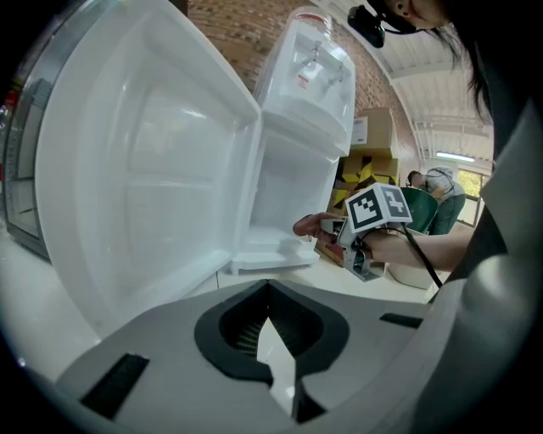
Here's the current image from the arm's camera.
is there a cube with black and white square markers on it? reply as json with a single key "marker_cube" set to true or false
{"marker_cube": true}

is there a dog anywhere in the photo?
no, there's no dog in view.

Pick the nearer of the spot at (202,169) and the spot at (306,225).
The spot at (202,169).

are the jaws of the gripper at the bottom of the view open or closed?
they're open

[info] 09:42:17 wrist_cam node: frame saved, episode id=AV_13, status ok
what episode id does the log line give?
AV_13

